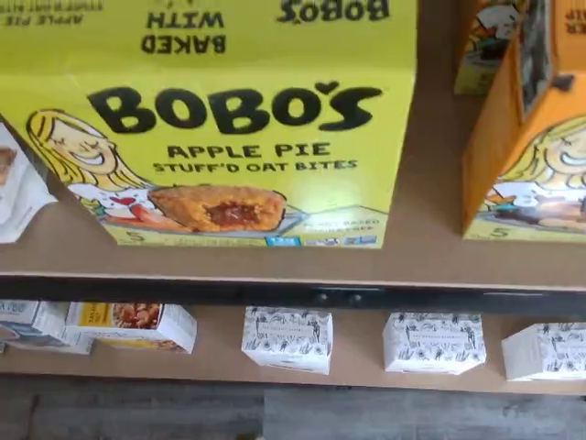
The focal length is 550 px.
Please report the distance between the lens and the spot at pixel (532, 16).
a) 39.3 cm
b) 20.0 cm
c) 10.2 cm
b
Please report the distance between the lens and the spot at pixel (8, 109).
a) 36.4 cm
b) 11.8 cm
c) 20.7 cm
c
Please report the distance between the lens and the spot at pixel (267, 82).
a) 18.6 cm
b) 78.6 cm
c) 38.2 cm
a
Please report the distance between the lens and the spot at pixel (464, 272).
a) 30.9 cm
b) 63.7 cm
a
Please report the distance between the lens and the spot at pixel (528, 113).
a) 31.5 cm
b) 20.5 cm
b
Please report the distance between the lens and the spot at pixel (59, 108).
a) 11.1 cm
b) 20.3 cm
b
